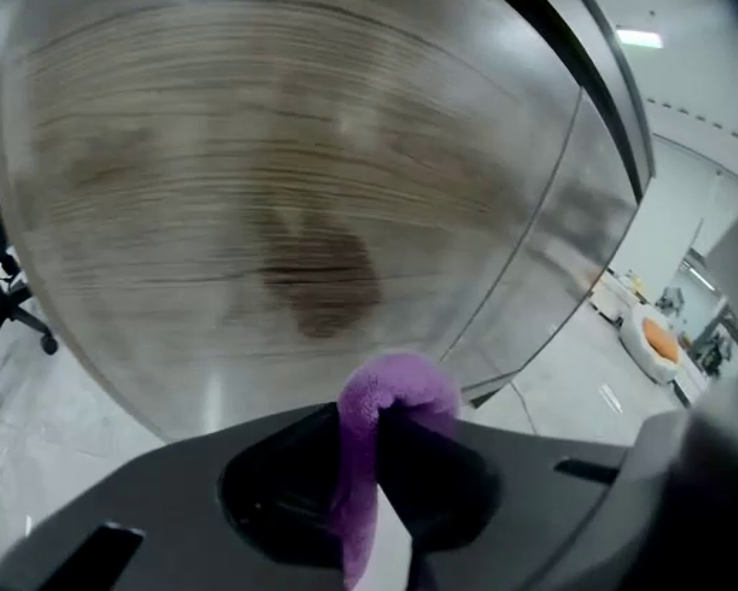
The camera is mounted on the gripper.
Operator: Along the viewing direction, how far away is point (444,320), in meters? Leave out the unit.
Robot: 0.207
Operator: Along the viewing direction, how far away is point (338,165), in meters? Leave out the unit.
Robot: 0.091
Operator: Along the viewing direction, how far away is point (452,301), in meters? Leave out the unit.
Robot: 0.191
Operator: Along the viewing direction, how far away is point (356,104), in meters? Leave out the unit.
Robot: 0.076
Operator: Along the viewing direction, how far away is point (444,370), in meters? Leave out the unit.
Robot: 0.290
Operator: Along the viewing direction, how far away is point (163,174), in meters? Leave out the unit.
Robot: 0.061
